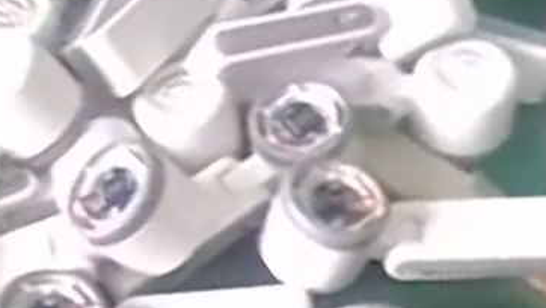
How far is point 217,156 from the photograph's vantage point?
2.322ft

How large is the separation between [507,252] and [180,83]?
21.2 cm

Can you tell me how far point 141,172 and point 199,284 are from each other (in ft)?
0.233

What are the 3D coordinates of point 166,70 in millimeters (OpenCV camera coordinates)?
(-63, -50, 718)

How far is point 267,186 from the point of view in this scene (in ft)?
2.276

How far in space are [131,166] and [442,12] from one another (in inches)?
8.71

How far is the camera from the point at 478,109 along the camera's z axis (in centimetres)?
71.5

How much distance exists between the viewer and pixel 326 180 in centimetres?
66.0

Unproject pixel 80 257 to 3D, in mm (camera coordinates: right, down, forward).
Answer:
(-105, 56, 648)

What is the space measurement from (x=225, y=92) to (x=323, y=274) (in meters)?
0.135

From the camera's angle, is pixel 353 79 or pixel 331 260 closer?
pixel 331 260

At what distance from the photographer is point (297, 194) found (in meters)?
0.647

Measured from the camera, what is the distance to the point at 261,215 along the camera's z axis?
0.676 m

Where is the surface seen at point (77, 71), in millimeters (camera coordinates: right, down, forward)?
(-120, -51, 735)

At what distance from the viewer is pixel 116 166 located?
2.101 ft

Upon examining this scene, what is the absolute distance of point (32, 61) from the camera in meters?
0.667

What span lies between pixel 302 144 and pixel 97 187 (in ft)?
0.405

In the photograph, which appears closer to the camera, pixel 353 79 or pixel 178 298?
pixel 178 298

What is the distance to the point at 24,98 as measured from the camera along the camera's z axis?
661mm

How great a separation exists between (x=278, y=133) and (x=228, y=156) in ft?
0.113
